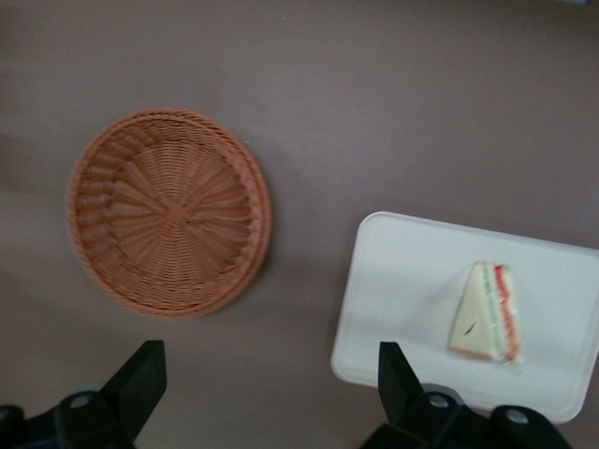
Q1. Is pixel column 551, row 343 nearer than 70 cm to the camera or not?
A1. Yes.

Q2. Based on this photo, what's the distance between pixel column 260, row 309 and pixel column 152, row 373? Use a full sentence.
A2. Measured point to point, pixel column 260, row 309 and pixel column 152, row 373 are 43.3 cm apart.

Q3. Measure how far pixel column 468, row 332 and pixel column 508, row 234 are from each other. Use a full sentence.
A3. The Euclidean distance from pixel column 468, row 332 to pixel column 508, row 234 measures 15.7 cm.

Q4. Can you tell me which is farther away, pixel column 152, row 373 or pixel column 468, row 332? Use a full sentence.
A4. For pixel column 152, row 373 versus pixel column 468, row 332, the deeper object is pixel column 468, row 332.

